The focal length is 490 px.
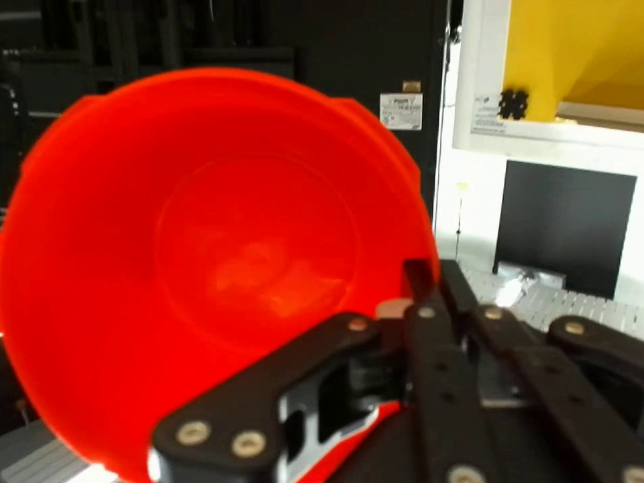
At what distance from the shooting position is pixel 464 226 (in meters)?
6.530

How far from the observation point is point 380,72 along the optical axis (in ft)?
3.508

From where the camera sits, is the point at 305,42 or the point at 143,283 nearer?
the point at 143,283

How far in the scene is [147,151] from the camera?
0.182 meters

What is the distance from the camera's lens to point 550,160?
0.935 meters

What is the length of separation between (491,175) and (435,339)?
631.9 cm

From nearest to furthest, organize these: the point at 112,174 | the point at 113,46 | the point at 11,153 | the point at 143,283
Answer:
the point at 112,174
the point at 143,283
the point at 113,46
the point at 11,153

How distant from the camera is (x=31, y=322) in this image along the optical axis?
0.168 meters

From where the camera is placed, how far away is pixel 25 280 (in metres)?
0.166

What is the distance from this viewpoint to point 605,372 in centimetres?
10.9

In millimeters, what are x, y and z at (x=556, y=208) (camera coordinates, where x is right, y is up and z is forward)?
(2883, 409, 5912)

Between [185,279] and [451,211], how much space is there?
6547 millimetres

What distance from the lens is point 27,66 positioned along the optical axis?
154.2 centimetres

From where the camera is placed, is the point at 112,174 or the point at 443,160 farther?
the point at 443,160

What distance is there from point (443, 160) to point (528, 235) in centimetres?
555.2

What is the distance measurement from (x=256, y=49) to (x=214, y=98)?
1111 millimetres

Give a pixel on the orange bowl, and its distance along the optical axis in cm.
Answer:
(239, 221), 21.3 cm

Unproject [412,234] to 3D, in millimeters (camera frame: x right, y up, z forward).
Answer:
(32, 2, 170)
